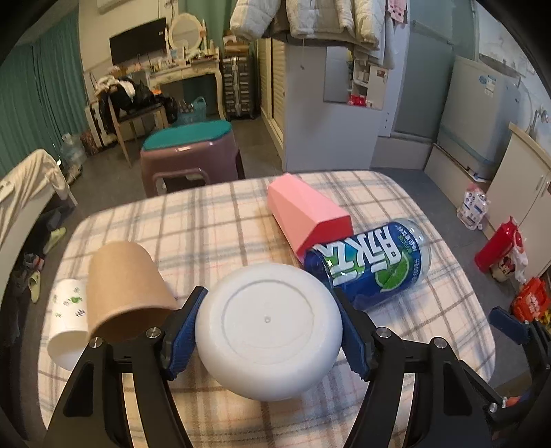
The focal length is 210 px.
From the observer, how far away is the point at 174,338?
70mm

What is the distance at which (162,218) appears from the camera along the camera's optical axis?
27.2 cm

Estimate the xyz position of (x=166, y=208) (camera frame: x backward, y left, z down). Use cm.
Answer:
(-28.5, 14.9, -4.1)

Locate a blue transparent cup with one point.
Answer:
(372, 262)

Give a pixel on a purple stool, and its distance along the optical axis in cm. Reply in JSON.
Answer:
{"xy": [189, 155], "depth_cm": 56.4}

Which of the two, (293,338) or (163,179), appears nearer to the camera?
(293,338)

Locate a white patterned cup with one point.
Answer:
(67, 317)

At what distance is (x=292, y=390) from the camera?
0.225ft

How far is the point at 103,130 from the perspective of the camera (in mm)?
1723

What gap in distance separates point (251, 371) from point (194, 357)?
12.0cm

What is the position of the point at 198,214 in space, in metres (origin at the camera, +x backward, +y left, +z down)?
(-0.275, 0.094, -0.030)

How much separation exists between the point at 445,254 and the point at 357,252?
0.194 meters

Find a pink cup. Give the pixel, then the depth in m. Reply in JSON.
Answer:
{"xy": [307, 210], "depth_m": 0.187}

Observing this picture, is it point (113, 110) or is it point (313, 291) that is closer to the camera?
point (313, 291)

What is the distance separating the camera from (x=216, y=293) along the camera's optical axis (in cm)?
9.0

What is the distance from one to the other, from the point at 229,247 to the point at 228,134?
1.666 ft

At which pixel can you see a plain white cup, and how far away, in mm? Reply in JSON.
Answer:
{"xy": [269, 331], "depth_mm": 80}

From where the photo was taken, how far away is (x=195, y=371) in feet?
0.488

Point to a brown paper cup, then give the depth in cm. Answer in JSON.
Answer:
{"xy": [121, 286], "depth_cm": 11.6}

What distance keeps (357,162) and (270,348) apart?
4.674ft

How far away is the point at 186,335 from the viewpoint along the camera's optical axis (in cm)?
7.9

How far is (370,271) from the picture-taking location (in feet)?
0.455

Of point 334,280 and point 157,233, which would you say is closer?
point 334,280
